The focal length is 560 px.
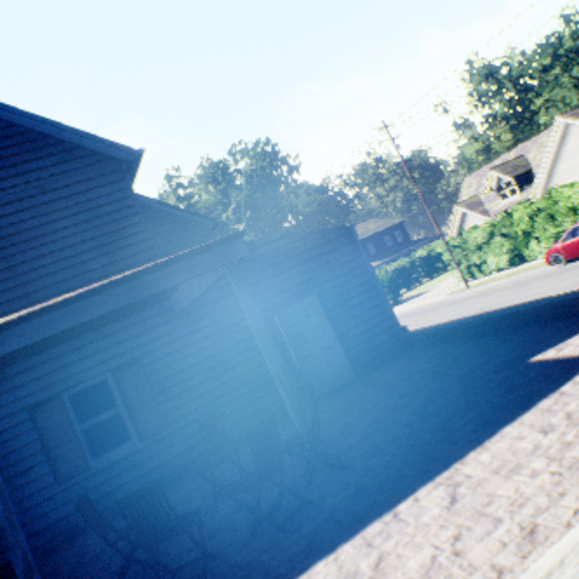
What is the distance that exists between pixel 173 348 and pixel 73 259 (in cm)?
293

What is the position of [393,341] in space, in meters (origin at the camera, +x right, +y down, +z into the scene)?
(2.65, 1.31, 14.66)

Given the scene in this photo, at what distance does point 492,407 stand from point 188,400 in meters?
7.18

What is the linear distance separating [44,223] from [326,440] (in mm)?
7646

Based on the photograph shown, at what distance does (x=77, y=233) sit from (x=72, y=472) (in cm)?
496

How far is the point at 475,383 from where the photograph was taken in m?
8.44

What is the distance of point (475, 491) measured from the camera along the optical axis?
16.9 feet

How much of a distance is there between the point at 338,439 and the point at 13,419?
6.57 metres

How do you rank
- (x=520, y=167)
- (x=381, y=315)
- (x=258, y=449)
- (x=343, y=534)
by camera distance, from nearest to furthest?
(x=343, y=534) → (x=258, y=449) → (x=381, y=315) → (x=520, y=167)

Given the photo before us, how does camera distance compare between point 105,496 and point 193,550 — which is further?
point 105,496

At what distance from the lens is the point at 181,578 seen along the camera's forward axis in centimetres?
633

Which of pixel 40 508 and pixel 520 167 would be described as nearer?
pixel 40 508

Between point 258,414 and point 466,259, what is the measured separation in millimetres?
28443

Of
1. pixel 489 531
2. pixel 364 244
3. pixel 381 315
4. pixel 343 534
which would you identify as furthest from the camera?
pixel 364 244

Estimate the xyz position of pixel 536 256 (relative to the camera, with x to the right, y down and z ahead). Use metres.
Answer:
(14.40, -2.03, 33.26)

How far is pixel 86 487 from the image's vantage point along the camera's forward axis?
11.3 m

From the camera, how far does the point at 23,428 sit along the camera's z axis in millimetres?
11068

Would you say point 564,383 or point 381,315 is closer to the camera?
point 564,383

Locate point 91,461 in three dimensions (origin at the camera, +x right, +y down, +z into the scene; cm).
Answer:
(-404, 344, 1141)

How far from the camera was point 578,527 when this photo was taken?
3340 millimetres

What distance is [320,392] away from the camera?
13.5m

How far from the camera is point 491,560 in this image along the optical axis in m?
4.06

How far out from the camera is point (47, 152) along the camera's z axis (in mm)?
12283
